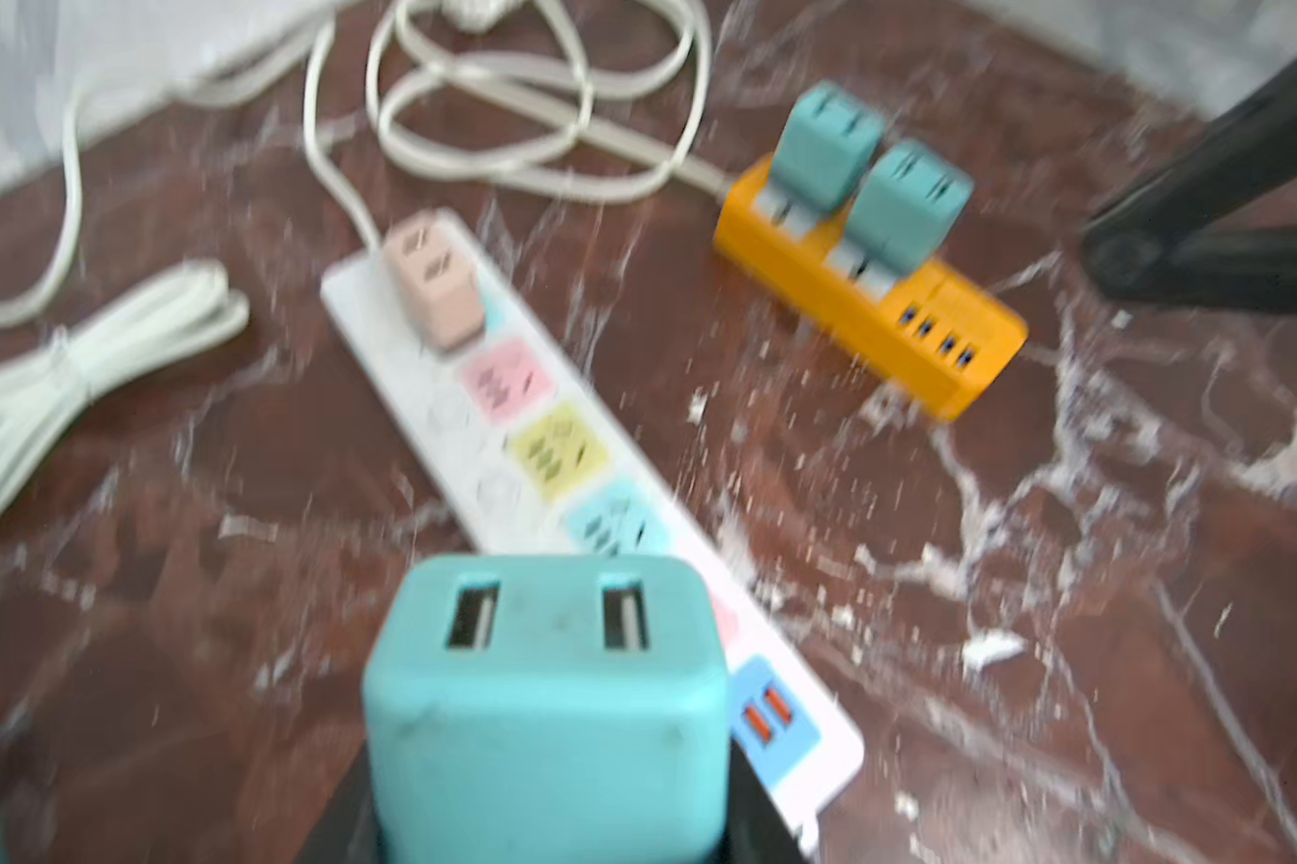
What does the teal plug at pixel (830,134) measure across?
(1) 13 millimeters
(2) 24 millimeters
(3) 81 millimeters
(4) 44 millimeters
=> 4
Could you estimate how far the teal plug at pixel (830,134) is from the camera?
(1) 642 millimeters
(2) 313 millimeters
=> 2
